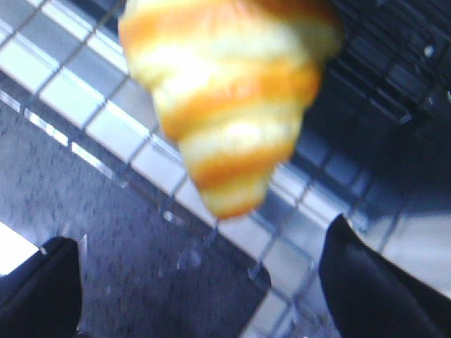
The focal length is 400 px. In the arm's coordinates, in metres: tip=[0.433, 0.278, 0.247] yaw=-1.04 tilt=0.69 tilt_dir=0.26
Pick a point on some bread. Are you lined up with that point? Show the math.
Bread: pixel (229, 47)
Spot straight below the gripper: (156, 270)
Error right in the picture ≈ 0.012 m
Error up in the picture ≈ 0.073 m
Picture right, in the arm's axes = (cos(yaw), sin(yaw)) = (cos(-1.04), sin(-1.04)) = (0.506, -0.862)
Picture up, in the arm's axes = (-sin(yaw), cos(yaw)) = (0.862, 0.506)
Move = error right * picture right + error up * picture up = 0.012 * (0.506, -0.862) + 0.073 * (0.862, 0.506) = (0.069, 0.027) m
Goal = tip + move = (0.433, 0.278) + (0.069, 0.027) = (0.502, 0.305) m
Distance to move = sqrt(0.069^2 + 0.027^2) = 0.074 m
Lined up (within 0.02 m)? 0.074 >= 0.02, so no
